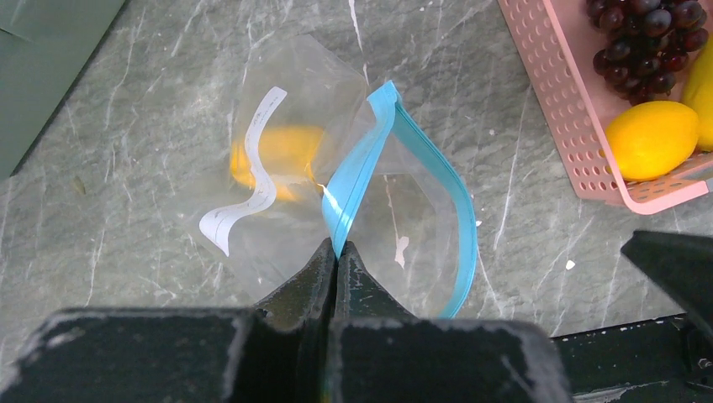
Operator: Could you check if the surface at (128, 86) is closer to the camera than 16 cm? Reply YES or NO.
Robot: NO
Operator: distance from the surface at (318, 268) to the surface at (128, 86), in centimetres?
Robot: About 37.7 cm, straight-line.
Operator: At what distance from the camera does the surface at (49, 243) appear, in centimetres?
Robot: The surface at (49, 243) sits about 38.2 cm away.
